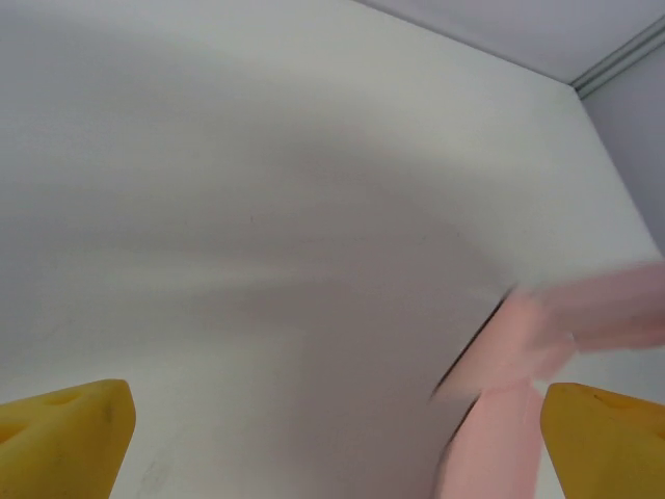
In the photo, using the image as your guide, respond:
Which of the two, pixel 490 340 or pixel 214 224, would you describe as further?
pixel 490 340

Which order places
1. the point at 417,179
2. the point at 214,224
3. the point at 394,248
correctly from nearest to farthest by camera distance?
1. the point at 214,224
2. the point at 394,248
3. the point at 417,179

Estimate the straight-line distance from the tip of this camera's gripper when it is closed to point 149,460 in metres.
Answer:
0.129

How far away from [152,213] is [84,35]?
119mm

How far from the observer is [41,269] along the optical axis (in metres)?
0.182

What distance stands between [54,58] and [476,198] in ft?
1.129

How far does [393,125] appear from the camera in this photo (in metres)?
0.366

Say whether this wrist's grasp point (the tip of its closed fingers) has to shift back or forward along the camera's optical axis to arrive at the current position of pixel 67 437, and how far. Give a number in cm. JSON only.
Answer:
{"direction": "back", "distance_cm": 1.9}

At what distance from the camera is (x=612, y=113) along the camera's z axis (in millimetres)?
676

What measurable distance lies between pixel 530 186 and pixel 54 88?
0.449 m

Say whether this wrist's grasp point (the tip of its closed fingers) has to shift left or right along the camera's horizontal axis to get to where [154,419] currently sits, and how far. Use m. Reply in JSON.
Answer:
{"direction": "left", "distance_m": 0.081}

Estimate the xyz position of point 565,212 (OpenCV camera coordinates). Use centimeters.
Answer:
(28.2, -4.4, 48.3)

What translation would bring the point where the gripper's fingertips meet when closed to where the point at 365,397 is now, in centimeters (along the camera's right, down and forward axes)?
(2.0, 5.4, 15.2)

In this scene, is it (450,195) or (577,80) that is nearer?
(450,195)

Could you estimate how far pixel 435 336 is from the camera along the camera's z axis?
0.295 metres

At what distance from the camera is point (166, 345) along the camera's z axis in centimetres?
19.8

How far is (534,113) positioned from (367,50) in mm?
286

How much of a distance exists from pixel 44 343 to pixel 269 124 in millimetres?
191

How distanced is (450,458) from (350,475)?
0.077m

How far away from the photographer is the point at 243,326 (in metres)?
0.222

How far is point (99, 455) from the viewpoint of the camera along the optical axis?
0.083 m

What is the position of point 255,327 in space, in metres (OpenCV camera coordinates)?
(-0.041, 0.043, 0.225)

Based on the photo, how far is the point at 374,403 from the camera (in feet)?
0.809

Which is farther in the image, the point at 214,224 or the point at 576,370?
the point at 576,370

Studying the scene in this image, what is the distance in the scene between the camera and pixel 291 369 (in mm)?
227

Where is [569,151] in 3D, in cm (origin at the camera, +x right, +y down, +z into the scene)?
(33.5, -13.7, 56.2)

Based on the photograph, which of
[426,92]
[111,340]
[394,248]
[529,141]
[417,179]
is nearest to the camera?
[111,340]
